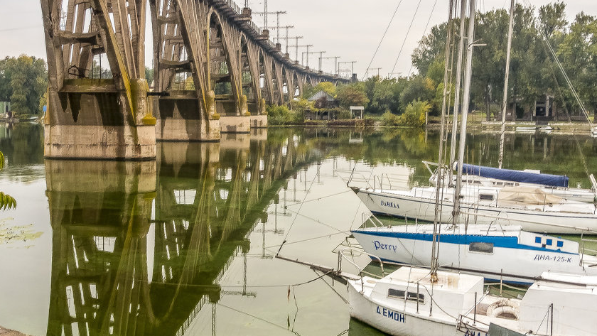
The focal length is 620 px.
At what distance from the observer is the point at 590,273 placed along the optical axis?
15.5m

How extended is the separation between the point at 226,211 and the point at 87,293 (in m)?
11.8

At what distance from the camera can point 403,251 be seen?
17441mm

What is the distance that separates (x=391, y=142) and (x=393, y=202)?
46670 mm

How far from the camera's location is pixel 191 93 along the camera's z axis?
62.3m

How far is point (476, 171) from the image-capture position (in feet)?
96.2

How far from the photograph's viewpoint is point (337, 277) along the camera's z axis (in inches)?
549

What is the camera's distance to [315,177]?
37553 millimetres

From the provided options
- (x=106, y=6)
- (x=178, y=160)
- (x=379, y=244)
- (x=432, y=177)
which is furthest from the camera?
(x=178, y=160)

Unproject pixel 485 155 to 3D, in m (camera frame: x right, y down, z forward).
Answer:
(16.19, -1.10, 55.60)

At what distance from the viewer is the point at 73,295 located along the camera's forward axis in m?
14.2

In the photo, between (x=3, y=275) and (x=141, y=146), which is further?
(x=141, y=146)

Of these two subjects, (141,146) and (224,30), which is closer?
(141,146)

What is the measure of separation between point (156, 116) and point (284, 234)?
4658cm

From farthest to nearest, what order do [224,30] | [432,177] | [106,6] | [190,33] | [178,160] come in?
[224,30] → [190,33] → [178,160] → [106,6] → [432,177]

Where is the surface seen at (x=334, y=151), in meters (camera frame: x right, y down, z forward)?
(3.29, -1.51, 58.29)

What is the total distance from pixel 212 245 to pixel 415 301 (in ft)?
29.3

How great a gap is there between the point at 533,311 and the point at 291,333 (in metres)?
4.53

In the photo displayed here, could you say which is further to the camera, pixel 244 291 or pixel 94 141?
pixel 94 141

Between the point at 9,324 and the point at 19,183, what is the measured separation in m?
21.3

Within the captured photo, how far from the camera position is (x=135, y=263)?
681 inches

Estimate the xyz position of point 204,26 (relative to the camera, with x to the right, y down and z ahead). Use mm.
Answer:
(-10136, -15190, 66397)

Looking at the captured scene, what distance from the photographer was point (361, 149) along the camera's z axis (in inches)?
2387
